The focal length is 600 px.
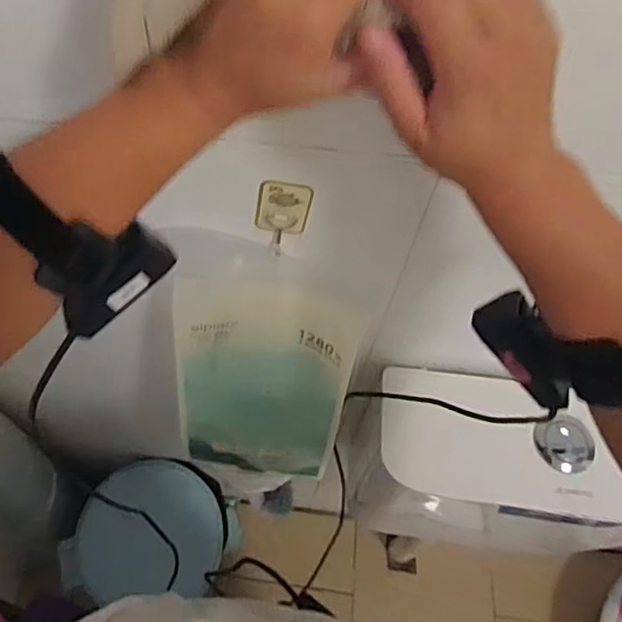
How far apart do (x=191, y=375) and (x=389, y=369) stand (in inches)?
8.00

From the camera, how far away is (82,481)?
1.03 m

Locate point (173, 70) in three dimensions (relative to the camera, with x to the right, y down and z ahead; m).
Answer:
(-0.063, -0.112, 0.267)

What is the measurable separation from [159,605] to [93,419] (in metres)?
0.67

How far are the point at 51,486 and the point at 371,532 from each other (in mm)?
668

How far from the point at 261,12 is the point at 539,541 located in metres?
1.23

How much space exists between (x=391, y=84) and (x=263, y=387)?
405 mm

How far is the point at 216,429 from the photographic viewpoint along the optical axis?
2.188ft

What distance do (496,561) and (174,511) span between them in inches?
25.49

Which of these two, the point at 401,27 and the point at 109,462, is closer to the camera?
the point at 401,27

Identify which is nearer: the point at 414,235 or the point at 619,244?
the point at 619,244

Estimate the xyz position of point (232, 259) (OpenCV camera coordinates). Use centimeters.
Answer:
(-6.5, -4.3, 49.4)

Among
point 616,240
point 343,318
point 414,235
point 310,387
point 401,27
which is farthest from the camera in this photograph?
point 310,387

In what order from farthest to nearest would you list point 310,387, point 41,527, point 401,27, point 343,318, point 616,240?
point 41,527 > point 310,387 > point 343,318 > point 616,240 > point 401,27

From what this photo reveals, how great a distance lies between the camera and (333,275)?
0.49m

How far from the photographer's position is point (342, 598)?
129.1 centimetres

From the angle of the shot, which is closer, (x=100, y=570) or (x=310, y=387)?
(x=310, y=387)

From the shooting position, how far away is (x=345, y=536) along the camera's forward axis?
4.308 feet

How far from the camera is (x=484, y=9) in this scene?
9.26 inches

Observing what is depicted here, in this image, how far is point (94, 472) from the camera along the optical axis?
1.03 meters

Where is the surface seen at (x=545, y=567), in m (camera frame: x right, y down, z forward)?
(0.436, 0.477, 1.227)

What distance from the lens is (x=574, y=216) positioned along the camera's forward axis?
29.7 centimetres

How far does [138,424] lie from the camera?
1.03 metres
